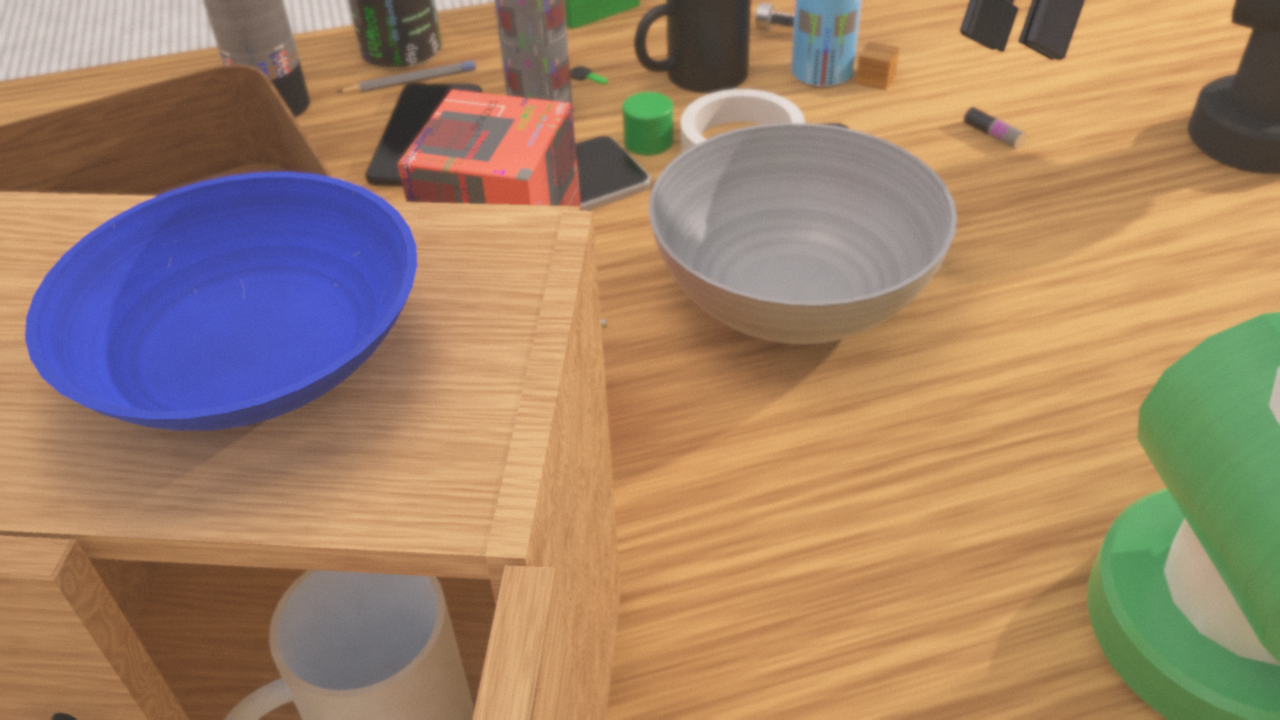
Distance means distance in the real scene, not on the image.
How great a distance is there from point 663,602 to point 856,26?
0.546 m

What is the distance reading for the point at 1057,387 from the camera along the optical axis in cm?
68.4

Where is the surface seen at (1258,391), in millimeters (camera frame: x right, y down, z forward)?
(257, 13, 465)

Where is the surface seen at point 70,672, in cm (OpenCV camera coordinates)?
(-17.4, 9.6, 34.2)

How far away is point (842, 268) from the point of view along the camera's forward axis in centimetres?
76.5

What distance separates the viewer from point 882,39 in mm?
1002

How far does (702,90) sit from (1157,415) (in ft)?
1.759

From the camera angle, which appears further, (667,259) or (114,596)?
(667,259)

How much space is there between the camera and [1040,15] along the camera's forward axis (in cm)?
35.8

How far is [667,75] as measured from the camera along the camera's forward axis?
969 millimetres

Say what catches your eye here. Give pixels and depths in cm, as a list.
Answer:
- cylinder [648,123]: 85.8 cm
- block [877,65]: 92.8 cm

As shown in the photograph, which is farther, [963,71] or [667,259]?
[963,71]

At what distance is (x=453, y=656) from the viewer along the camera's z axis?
0.476m

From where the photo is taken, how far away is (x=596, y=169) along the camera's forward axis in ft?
2.803

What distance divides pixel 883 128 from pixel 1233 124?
254 mm

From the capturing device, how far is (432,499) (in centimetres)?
32.2

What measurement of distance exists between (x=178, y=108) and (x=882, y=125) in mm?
543

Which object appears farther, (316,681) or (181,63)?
(181,63)
